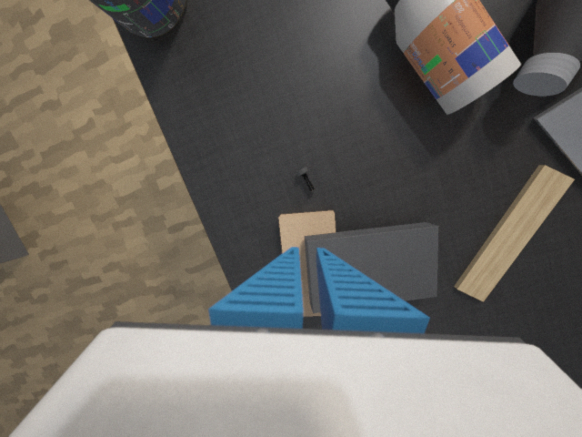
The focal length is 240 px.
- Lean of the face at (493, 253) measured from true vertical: 90 degrees
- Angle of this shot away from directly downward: 12 degrees
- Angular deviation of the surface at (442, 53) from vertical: 45 degrees
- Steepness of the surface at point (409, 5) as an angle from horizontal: 55 degrees
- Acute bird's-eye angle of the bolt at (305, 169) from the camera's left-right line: 60 degrees
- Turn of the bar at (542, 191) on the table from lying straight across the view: 65 degrees
